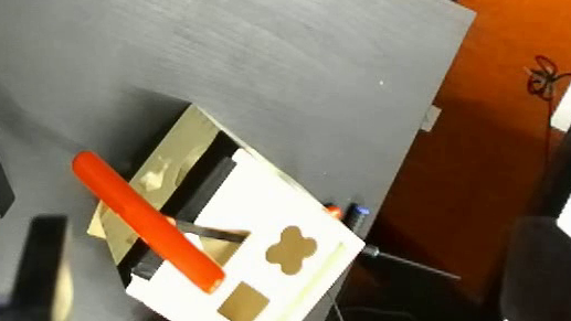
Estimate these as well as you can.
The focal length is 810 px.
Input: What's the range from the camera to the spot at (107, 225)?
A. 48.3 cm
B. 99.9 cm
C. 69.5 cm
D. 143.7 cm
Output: C
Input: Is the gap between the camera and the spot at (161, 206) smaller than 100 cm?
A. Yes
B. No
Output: A
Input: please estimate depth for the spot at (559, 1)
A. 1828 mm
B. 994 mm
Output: A
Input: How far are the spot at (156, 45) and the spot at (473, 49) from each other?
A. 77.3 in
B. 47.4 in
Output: B
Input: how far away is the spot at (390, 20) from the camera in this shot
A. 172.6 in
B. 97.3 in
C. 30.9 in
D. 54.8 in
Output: C
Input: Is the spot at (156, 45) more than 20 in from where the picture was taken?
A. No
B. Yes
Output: B
